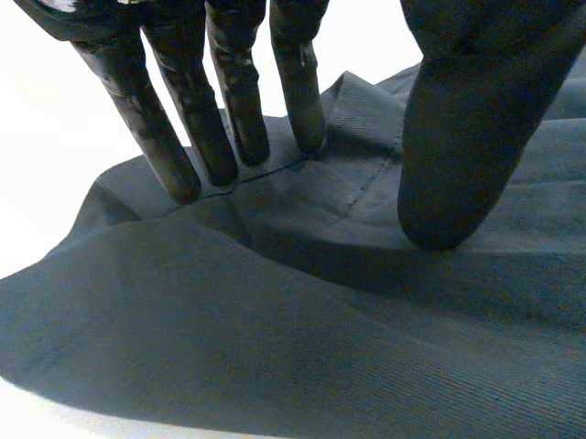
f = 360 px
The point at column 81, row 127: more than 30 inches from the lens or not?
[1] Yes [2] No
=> [2] No
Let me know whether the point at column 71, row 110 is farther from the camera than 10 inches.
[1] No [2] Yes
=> [2] Yes
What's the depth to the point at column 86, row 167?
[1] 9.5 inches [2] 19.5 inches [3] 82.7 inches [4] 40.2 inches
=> [2] 19.5 inches
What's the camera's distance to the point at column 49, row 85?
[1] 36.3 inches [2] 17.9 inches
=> [2] 17.9 inches
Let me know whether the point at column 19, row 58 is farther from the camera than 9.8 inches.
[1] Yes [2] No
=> [1] Yes
